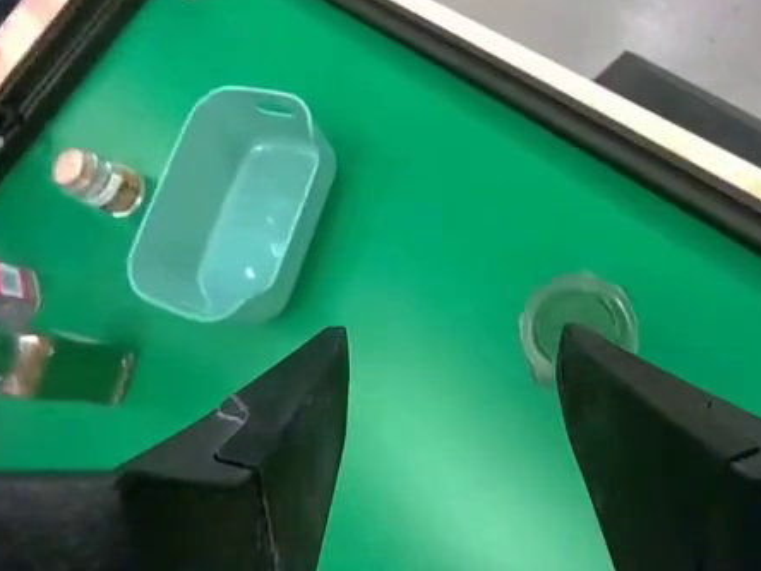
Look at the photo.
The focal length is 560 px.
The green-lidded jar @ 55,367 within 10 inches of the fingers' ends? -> No
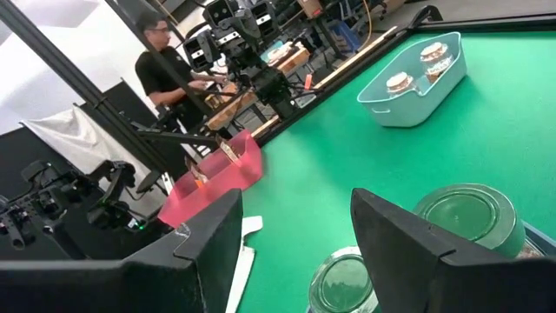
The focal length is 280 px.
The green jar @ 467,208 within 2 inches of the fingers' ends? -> No
